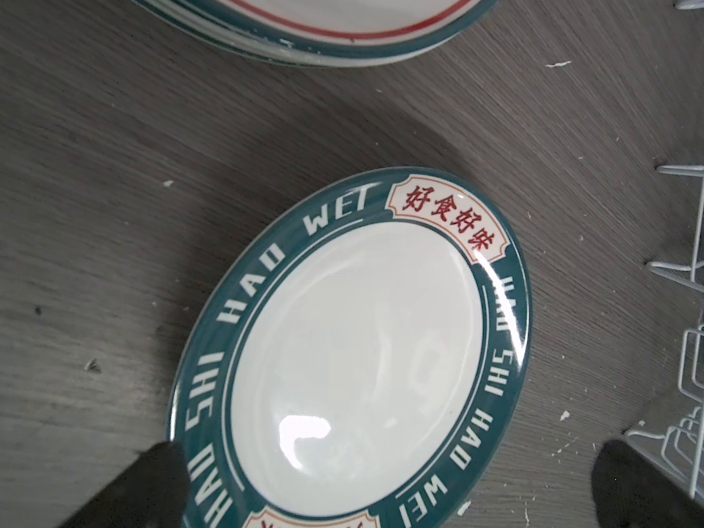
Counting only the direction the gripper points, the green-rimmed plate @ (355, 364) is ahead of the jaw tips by 7.6 centimeters.
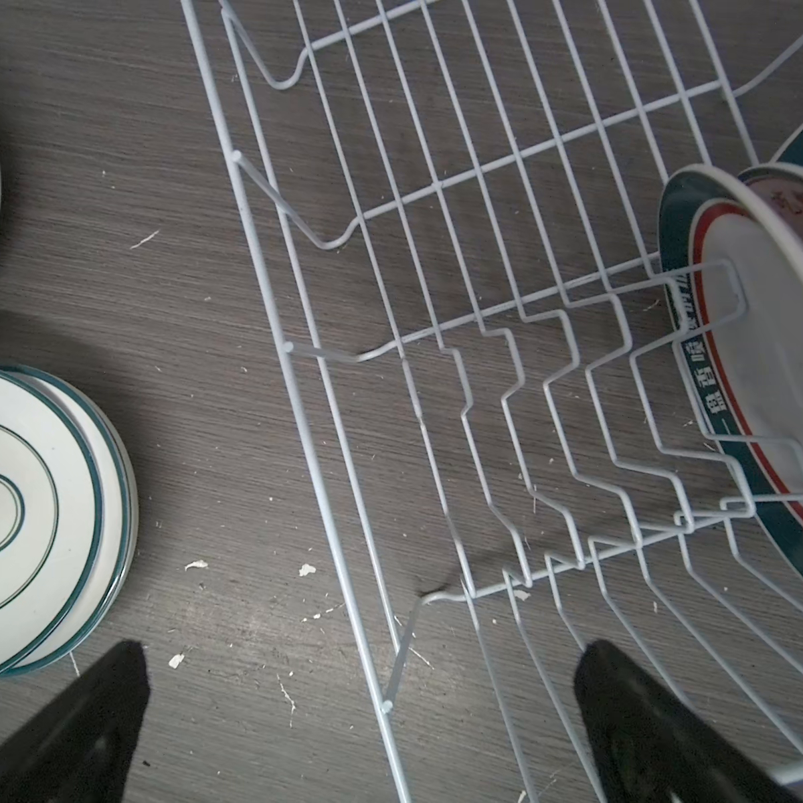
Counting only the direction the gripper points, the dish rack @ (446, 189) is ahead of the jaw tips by 26.4 centimeters.
